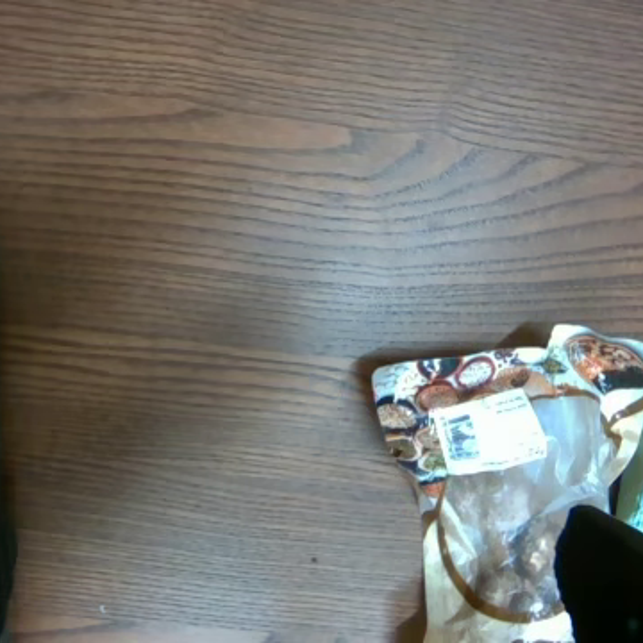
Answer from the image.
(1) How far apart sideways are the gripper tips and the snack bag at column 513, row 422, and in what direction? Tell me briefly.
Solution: Around 11.5 cm right.
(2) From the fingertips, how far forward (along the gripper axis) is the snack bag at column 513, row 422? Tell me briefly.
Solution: 16.7 cm forward.
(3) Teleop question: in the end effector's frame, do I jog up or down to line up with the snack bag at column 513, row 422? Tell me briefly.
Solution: Move down.
